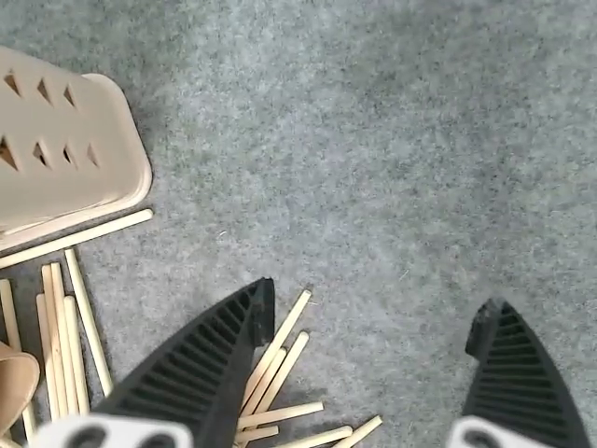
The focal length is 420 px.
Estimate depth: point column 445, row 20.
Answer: 20.4 centimetres
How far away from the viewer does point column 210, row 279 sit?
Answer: 23.5 centimetres
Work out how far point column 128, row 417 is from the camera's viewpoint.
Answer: 7.4 centimetres
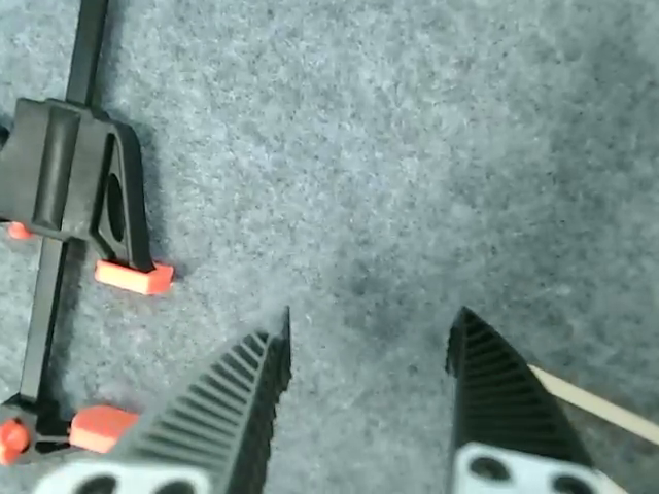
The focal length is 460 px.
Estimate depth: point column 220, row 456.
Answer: 7.8 centimetres
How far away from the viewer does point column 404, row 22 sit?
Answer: 13.9 centimetres
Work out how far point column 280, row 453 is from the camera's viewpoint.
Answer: 16.3 centimetres
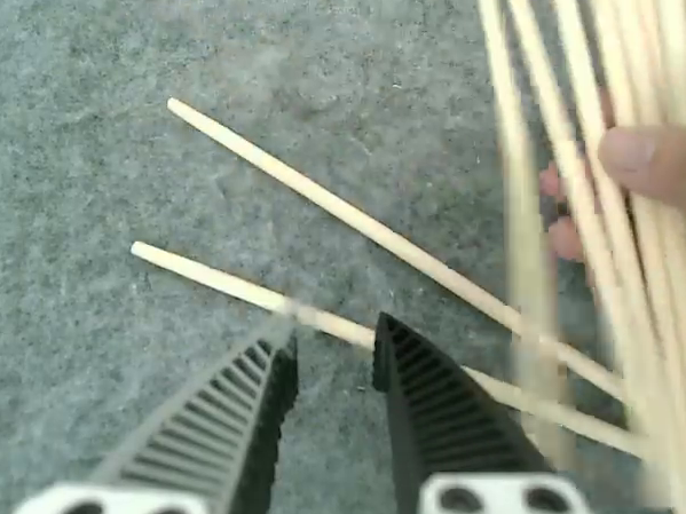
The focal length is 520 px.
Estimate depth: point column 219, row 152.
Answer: 17.3 centimetres
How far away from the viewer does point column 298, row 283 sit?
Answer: 16.0 centimetres
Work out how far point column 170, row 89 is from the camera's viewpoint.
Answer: 18.0 centimetres
